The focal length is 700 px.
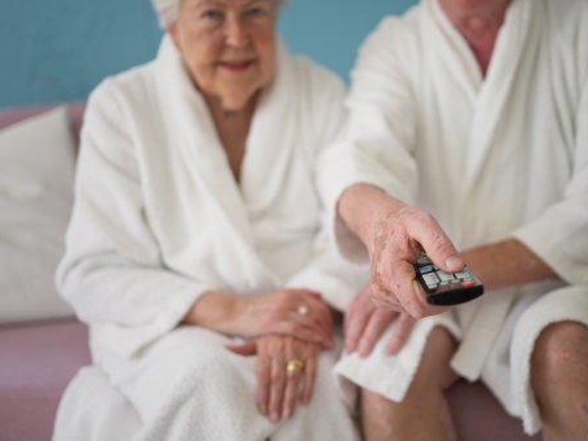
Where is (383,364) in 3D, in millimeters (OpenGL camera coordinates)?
(151, -242, -1177)

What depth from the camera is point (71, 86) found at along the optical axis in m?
2.16

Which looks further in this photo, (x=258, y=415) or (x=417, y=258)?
(x=258, y=415)

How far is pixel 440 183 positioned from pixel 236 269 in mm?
451

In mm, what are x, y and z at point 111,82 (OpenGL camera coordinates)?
(-386, 292, -1518)

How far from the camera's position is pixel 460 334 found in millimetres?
1292

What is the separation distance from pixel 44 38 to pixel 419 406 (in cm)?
159

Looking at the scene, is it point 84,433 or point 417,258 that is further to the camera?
point 84,433

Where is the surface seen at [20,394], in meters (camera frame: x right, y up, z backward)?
(-0.53, -0.34, -1.39)

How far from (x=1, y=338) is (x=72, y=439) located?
1.51 ft

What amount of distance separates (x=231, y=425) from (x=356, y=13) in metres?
1.28

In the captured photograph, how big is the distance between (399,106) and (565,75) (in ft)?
1.09

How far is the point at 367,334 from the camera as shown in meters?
1.22

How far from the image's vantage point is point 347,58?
6.65 feet

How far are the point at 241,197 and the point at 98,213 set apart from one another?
0.96 feet

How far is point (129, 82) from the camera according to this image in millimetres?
1525

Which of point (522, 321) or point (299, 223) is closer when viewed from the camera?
point (522, 321)

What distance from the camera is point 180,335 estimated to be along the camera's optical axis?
1299 millimetres

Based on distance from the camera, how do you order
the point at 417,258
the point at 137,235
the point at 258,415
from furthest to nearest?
the point at 137,235 > the point at 258,415 > the point at 417,258

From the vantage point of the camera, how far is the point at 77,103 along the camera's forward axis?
1.99 m

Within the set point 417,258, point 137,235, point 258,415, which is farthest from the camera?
point 137,235

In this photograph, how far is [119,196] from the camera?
143cm

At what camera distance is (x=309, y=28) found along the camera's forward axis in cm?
203
